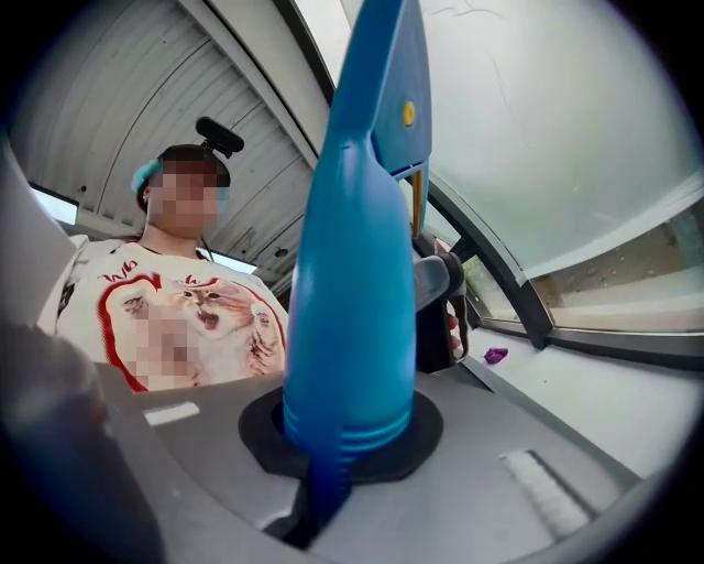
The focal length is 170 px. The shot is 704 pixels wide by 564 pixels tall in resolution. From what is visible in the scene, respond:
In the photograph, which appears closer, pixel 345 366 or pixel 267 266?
pixel 345 366

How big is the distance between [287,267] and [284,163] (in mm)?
2110

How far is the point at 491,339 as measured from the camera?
3.211ft

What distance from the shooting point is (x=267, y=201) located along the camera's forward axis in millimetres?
1842

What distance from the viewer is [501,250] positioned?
2.116ft

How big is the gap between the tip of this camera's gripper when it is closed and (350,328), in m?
0.066

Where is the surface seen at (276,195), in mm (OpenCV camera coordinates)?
(-899, -984, 1854)

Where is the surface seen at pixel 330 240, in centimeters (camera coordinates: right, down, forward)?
(-0.6, -1.2, 5.5)

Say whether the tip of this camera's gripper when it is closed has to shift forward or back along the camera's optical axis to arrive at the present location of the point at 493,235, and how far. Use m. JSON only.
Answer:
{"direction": "forward", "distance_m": 0.560}

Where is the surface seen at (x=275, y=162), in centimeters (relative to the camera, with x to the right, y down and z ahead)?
(-78.6, -120.0, 149.3)

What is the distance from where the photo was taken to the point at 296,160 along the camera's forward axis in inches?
63.03

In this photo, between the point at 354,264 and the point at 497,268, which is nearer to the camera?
the point at 354,264

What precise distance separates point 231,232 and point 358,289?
8.031 feet

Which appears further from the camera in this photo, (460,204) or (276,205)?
(276,205)

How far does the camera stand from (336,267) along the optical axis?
0.178 ft

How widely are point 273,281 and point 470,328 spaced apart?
124.89 inches

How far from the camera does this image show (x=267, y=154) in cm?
137.2

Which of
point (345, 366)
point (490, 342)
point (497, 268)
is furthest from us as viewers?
point (490, 342)

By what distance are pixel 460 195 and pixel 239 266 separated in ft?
7.906

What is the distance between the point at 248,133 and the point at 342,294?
1.876 metres

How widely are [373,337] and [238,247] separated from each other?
267.0 centimetres

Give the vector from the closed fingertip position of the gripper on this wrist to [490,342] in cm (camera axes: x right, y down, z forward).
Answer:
(104.9, 44.4, 85.5)

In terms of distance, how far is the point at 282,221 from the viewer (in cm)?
226.8

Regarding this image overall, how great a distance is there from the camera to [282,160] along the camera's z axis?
4.956ft

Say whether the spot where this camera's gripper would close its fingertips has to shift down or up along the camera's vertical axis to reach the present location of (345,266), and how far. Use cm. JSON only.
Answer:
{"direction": "up", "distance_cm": 5.6}

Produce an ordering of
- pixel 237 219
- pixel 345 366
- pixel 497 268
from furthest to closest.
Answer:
1. pixel 237 219
2. pixel 497 268
3. pixel 345 366

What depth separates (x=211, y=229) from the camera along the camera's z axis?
5.386ft
